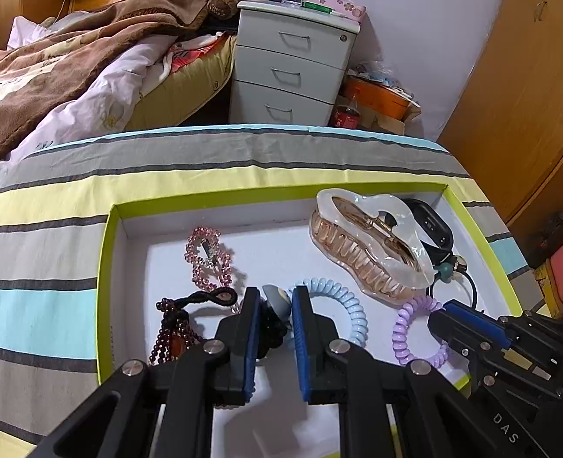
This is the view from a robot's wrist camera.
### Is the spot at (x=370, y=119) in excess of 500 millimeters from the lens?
Yes.

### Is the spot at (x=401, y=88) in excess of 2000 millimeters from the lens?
No.

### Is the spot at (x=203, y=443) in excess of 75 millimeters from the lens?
No.

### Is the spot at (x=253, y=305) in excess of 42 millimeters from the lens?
Yes.

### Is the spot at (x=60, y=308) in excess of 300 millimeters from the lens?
No.

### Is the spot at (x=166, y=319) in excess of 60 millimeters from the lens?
Yes.

